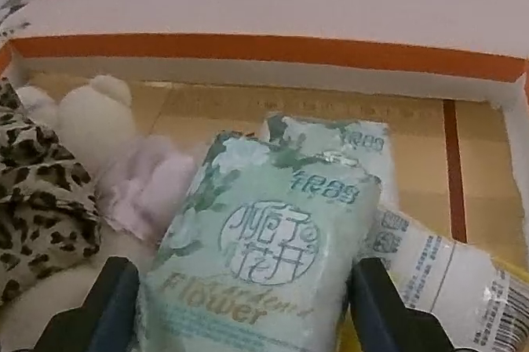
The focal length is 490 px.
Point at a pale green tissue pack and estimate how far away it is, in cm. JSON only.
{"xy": [241, 293], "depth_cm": 10.9}
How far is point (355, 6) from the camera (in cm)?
31.5
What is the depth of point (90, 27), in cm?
33.4
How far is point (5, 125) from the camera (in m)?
0.15
